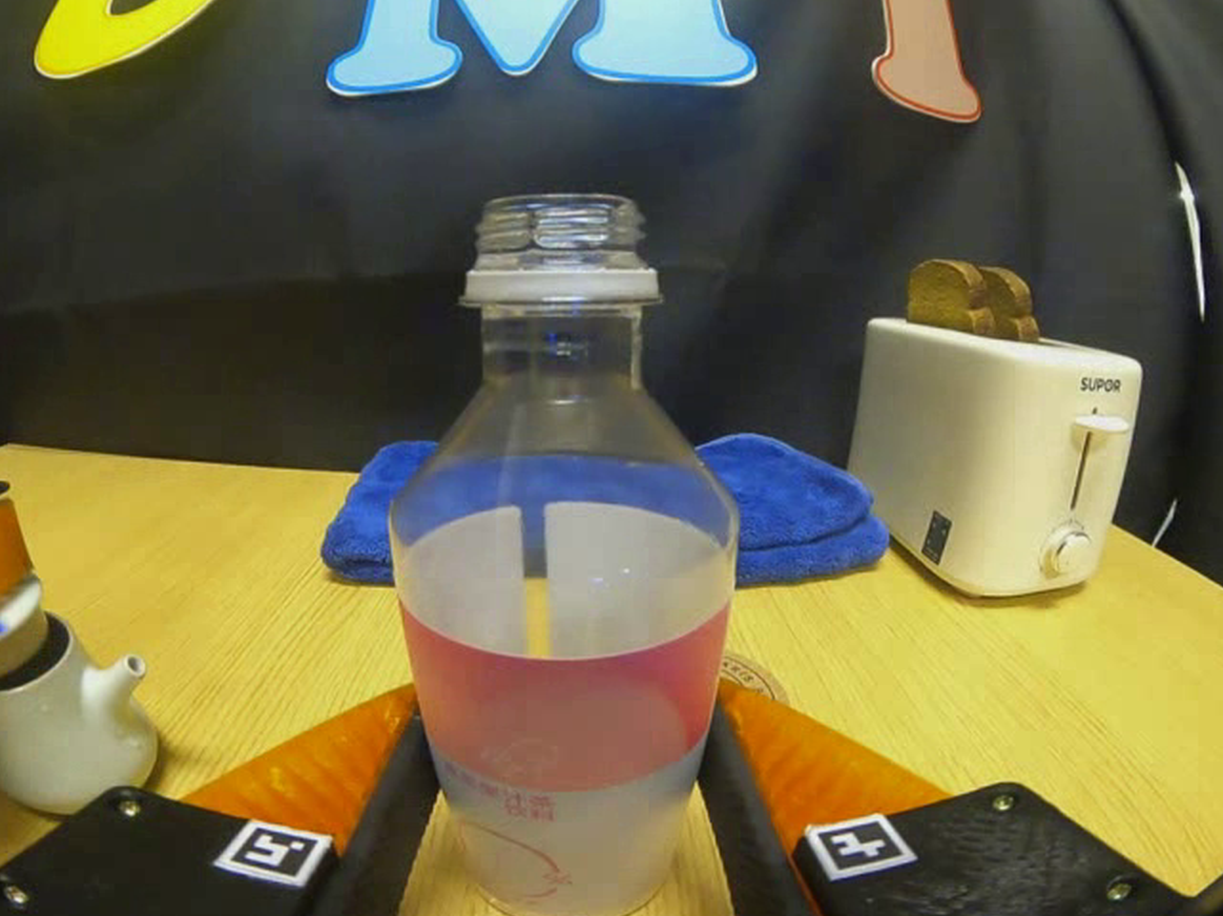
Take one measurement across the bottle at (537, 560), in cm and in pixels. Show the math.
Physical size ≈ 5.1 cm
Edges: (393, 560), (733, 560)
Size in the image = 733 - 393 = 340 px
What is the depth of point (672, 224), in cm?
44.1
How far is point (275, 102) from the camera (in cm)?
39.9
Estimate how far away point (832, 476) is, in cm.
36.9
